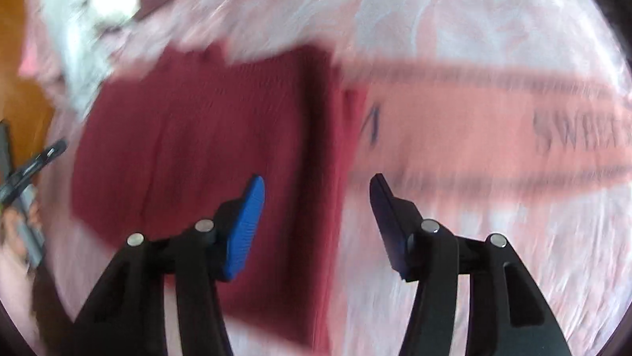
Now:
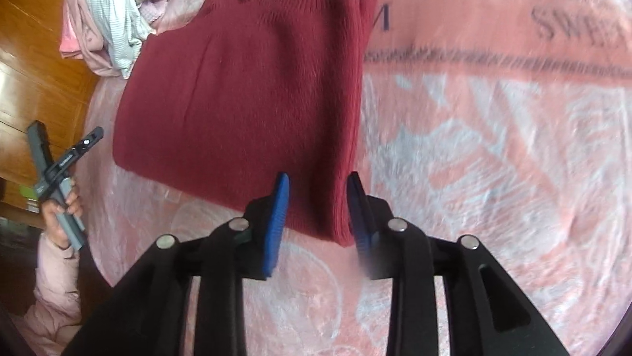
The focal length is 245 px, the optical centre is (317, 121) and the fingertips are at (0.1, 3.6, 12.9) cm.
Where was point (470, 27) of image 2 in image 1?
[470, 143]
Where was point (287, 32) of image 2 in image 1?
[255, 115]
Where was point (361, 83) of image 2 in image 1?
[341, 213]
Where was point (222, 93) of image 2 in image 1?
[185, 173]
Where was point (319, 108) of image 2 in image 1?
[292, 221]
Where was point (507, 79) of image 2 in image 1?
[497, 206]
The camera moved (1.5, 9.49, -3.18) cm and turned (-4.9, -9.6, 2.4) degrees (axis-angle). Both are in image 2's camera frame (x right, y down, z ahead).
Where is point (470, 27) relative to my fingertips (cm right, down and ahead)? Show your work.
Same point in image 1: (470, 143)
Lens distortion: too large to triangulate
Depth ≈ 20.1 cm
Right of the camera ≈ 15.7 cm
Down from the camera ≈ -9.6 cm
From the fingertips = (right, down, depth) − fingertips = (15.7, -9.6, 20.1) − (0.1, 3.6, 12.9) = (15.6, -13.2, 7.2) cm
If I closed now, would that point be between the fingertips? no
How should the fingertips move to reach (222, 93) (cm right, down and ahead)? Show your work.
Same point in image 1: (185, 173)
Lens distortion: too large to triangulate
Depth ≈ 26.8 cm
Right of the camera ≈ -11.0 cm
Down from the camera ≈ -3.2 cm
From the fingertips = (right, down, depth) − fingertips = (-11.0, -3.2, 26.8) − (0.1, 3.6, 12.9) = (-11.1, -6.8, 13.9) cm
If I closed now, would that point be between the fingertips? no
